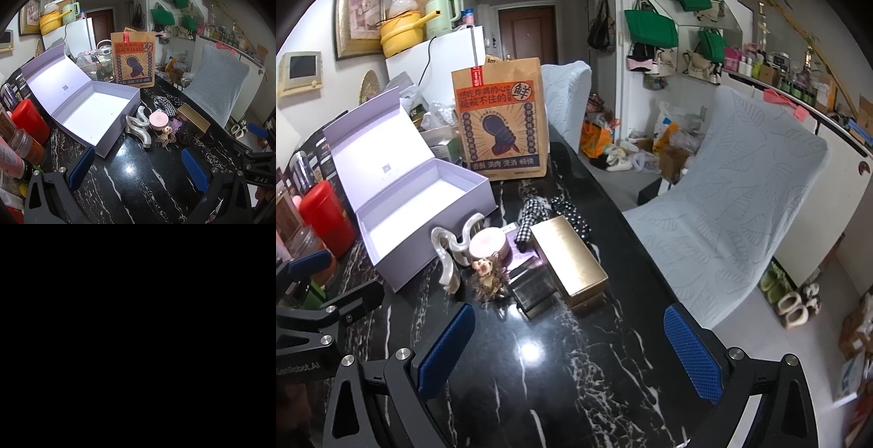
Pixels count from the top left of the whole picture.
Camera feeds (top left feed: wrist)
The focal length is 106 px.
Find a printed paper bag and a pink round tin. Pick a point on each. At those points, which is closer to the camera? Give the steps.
Printed paper bag: pixel (134, 60), depth: about 34.0 cm
Pink round tin: pixel (158, 120), depth: about 26.3 cm
Comparison: 26.3 < 34.0
Closer to the camera: pink round tin
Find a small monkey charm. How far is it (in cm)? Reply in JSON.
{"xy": [166, 133], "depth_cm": 23.5}
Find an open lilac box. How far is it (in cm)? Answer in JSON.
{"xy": [96, 112], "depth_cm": 34.2}
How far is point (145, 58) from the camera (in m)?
0.343
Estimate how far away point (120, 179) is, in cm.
20.2
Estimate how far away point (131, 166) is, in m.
0.222
